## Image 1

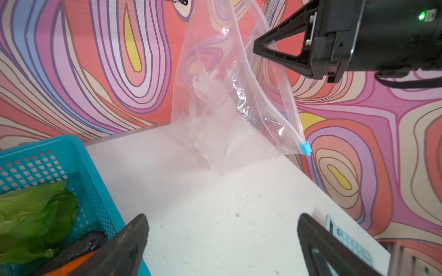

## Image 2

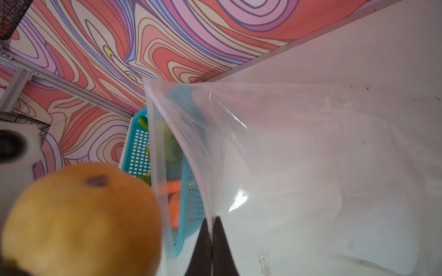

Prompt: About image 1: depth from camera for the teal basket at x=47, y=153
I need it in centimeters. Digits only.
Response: 31.4

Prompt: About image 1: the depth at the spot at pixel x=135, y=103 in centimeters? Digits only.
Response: 50.3

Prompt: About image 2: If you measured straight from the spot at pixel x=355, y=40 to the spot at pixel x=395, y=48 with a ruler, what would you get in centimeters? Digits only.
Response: 5.9

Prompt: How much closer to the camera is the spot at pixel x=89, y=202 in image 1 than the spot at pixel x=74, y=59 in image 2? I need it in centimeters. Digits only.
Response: 19.4

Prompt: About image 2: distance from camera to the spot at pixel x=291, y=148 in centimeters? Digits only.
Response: 29.8

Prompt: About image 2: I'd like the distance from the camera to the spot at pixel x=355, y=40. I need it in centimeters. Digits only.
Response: 29.0

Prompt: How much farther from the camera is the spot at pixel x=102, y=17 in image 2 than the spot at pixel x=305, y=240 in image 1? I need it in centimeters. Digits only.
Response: 31.1

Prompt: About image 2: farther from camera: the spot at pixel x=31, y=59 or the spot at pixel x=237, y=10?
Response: spot at pixel x=31, y=59

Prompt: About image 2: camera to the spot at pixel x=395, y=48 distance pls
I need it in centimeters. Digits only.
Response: 25.2

